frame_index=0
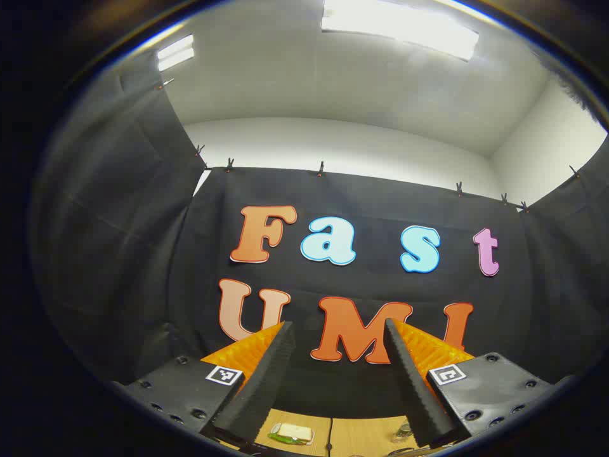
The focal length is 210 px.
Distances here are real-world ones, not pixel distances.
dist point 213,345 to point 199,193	92.0 cm
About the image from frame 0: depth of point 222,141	196.7 cm
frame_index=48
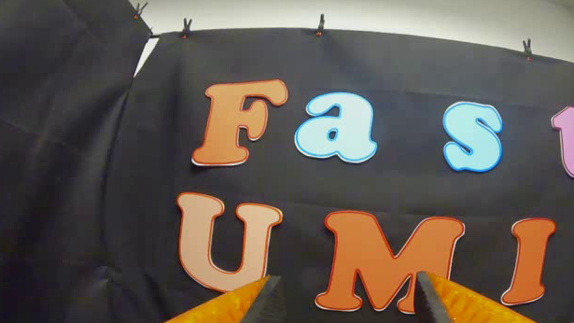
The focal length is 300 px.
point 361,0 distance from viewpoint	155.7 cm
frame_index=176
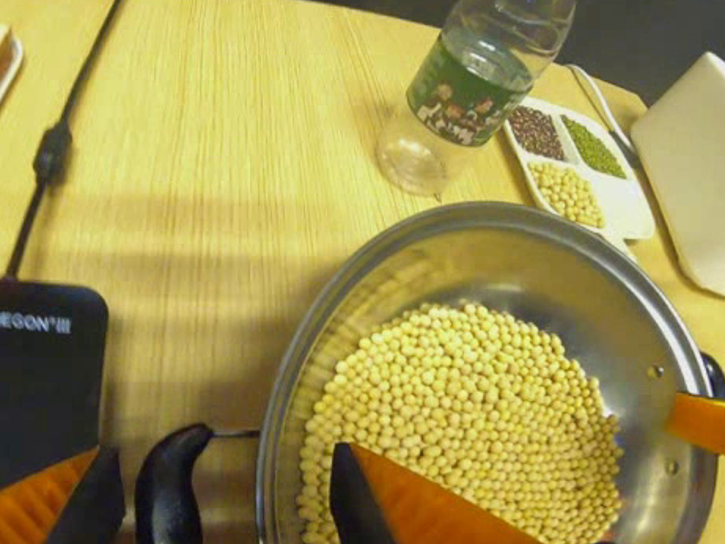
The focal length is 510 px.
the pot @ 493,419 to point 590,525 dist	10.7 cm
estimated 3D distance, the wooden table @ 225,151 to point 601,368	28.0 cm
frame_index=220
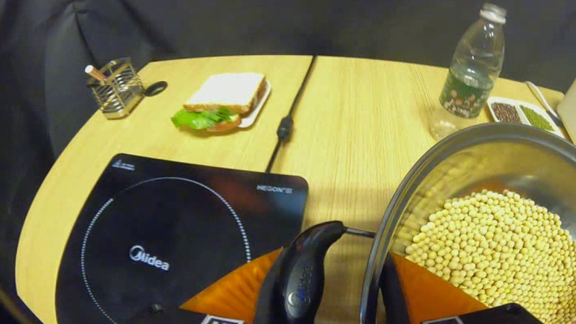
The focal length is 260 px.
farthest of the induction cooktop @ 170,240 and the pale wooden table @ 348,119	The pale wooden table
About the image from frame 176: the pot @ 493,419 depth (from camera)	25.3 cm
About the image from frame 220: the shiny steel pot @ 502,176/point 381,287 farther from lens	The shiny steel pot @ 502,176
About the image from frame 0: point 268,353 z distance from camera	9.7 cm
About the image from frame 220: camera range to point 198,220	21.9 cm
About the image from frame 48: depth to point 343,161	79.8 cm
